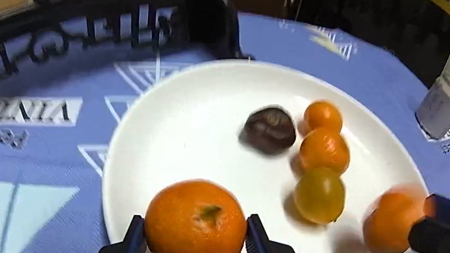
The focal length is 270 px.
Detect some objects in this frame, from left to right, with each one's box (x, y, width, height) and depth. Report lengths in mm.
1. yellow-green round fruit: [294, 167, 51, 58], 157 mm
2. small orange fruit: [299, 127, 51, 48], 178 mm
3. small orange fruit: [304, 101, 39, 32], 209 mm

